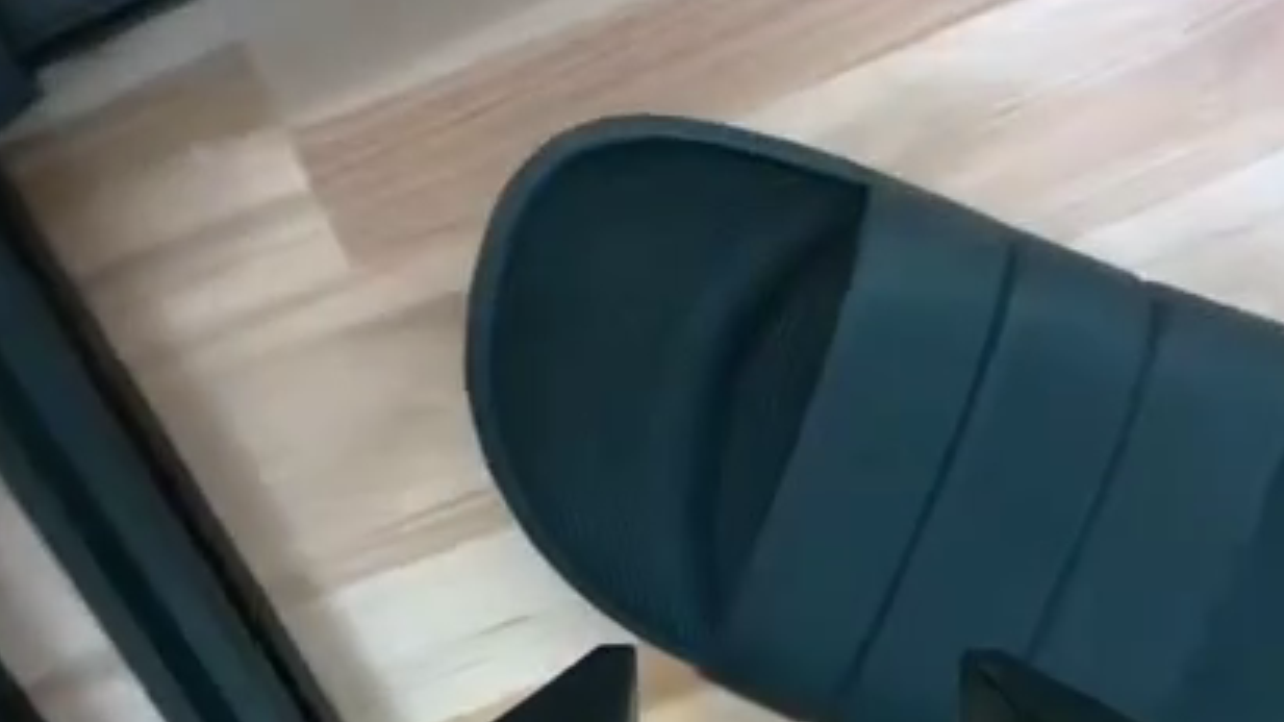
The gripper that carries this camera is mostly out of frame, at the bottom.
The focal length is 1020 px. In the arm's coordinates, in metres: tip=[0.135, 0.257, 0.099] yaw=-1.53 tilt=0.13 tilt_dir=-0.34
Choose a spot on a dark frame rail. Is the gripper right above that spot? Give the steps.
Dark frame rail: pixel (107, 536)
Going straight down, the gripper lands at: (732, 486)
Offset right in the image ≈ -0.125 m
Offset up in the image ≈ -0.005 m
Image right, in the arm's axes = (cos(yaw), sin(yaw)) = (cos(-1.53), sin(-1.53)) = (0.041, -0.999)
Image up, in the arm's axes = (-sin(yaw), cos(yaw)) = (0.999, 0.041)
Move = offset right × image right + offset up × image up = -0.125 × (0.041, -0.999) + (-0.005) × (0.999, 0.041) = (-0.010, 0.125) m
Target = tip + move = (0.135, 0.257) + (-0.010, 0.125) = (0.125, 0.382) m
Length of the move = √((-0.010)² + 0.125²) = 0.125 m
Lined up (within 0.02 m)? 0.125 ≥ 0.02, so no
